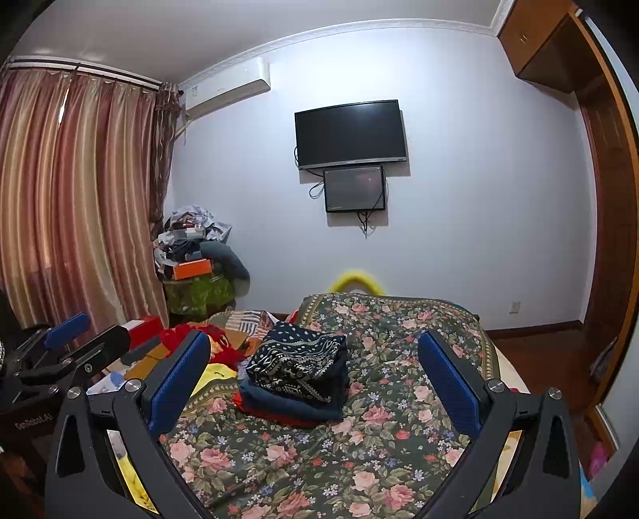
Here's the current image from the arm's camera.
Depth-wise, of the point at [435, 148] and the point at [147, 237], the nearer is the point at [435, 148].
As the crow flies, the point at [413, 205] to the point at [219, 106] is 181 cm.
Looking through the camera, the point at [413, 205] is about 148 cm away.
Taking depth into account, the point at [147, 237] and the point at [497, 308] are 274 cm apart.
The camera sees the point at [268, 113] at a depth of 162 cm.
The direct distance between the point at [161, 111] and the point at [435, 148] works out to 232 cm.
